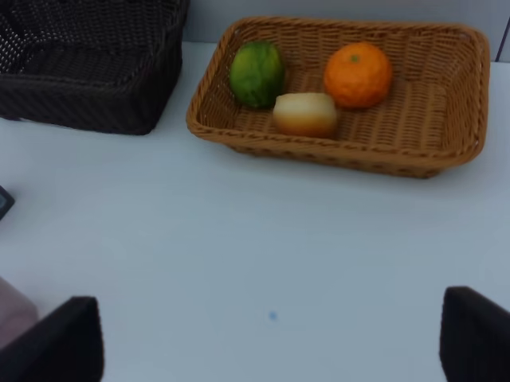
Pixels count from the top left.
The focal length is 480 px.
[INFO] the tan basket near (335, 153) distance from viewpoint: 45.6 centimetres
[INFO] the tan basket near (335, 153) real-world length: 29.7 centimetres
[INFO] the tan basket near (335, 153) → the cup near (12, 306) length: 32.4 centimetres
